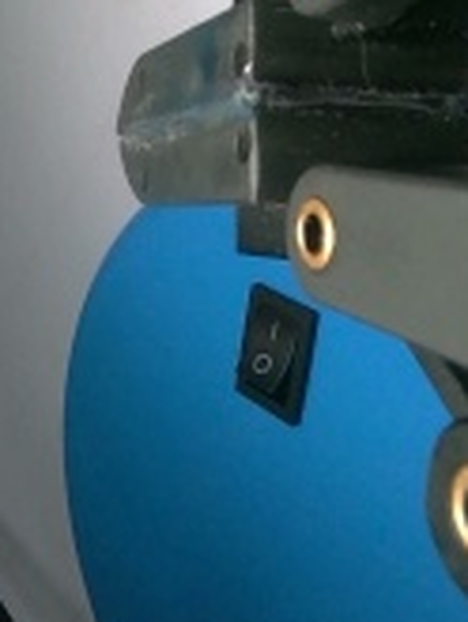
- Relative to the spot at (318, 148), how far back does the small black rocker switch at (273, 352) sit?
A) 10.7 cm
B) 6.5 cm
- B) 6.5 cm
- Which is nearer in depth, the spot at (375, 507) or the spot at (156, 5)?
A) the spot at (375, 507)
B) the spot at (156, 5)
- A) the spot at (375, 507)
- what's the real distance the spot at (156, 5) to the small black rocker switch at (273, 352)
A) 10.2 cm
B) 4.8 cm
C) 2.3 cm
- A) 10.2 cm
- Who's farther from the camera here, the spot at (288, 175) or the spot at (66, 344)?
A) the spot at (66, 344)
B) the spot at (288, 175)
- A) the spot at (66, 344)
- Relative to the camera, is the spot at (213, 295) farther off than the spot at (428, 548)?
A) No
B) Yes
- B) Yes
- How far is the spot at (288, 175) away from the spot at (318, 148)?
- 0.4 cm
